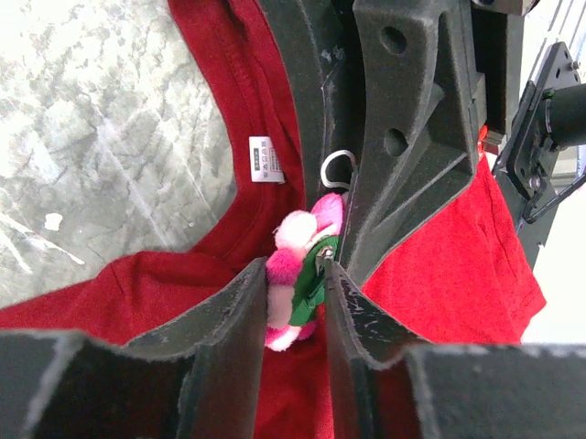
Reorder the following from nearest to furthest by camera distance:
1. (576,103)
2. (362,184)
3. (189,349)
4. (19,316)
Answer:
(189,349) → (362,184) → (19,316) → (576,103)

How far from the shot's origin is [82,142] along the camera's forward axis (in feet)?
0.591

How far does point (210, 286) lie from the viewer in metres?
0.190

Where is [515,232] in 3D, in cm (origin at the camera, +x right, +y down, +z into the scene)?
(21.1, 1.3, 36.3)

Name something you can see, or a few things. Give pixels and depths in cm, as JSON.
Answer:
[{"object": "brooch", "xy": [298, 237], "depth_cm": 13.8}]

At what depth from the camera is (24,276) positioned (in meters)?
0.168

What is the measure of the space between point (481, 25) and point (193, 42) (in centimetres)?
14.2

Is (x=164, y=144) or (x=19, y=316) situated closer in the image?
(x=19, y=316)

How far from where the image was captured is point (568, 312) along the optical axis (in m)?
0.458

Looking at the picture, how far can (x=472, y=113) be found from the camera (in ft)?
0.438

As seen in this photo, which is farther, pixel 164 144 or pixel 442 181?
pixel 164 144

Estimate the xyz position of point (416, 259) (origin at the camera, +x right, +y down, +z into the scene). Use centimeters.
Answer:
(9.4, 3.1, 29.7)

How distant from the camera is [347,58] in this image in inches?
5.12

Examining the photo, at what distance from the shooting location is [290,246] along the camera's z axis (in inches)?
5.44

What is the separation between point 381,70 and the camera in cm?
10.8

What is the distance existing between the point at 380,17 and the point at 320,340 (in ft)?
0.545

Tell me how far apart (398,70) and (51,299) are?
0.535 feet

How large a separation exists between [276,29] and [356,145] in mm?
50
